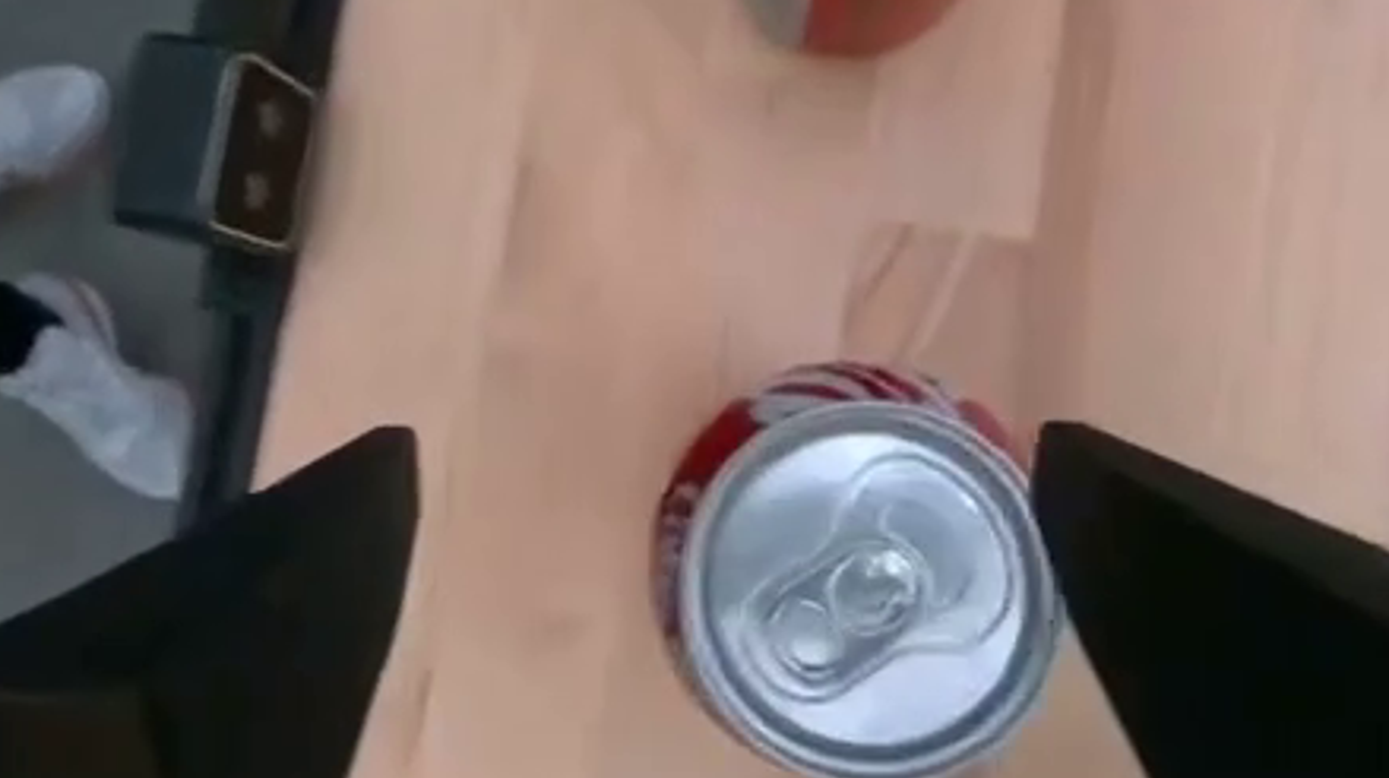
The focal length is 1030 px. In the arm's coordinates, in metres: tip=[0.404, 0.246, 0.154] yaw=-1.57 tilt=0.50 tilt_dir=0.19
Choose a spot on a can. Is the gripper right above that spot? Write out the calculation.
Can: at (855, 583)
Where the gripper would land: (740, 448)
Error right in the image: about 0.016 m
Error up in the image: about -0.018 m
Image right, in the arm's axes = (cos(yaw), sin(yaw)) = (cos(-1.57), sin(-1.57)) = (0.001, -1.000)
Image up, in the arm's axes = (-sin(yaw), cos(yaw)) = (1.000, 0.001)
Move = error right * image right + error up * image up = 0.016 * (0.001, -1.000) + (-0.018) * (1.000, 0.001) = (-0.018, -0.016) m
New position = tip + move = (0.404, 0.246) + (-0.018, -0.016) = (0.386, 0.230) m
Length of the move = sqrt((-0.018)^2 + (-0.016)^2) = 0.024 m
Lined up (within 0.02 m)? 0.024 >= 0.02, so no
